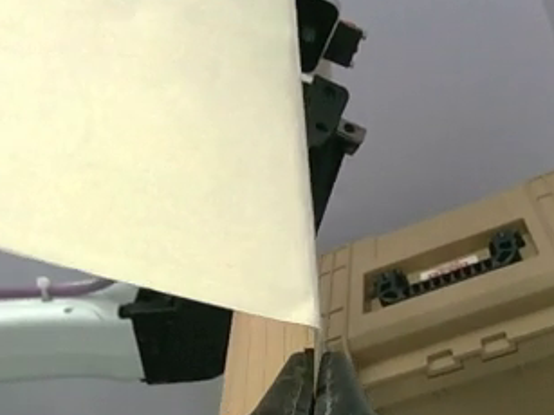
**Question:** How far does point (175,378) lie from the point of view of this shot?
**Answer:** 46.3 centimetres

**Question:** What depth would a depth sensor at the camera report for point (488,267)?
**Answer:** 63.3 centimetres

**Question:** Checking: how far is point (439,316) from my camera right now?
**Answer:** 60.4 centimetres

**Question:** which of point (304,383) and point (4,260) does the camera see from farther away
**Answer:** point (4,260)

**Question:** Please report the distance between the lens and point (486,73).
**Answer:** 88.5 centimetres

**Question:** What depth does the camera see point (421,82) at?
**Answer:** 87.3 centimetres

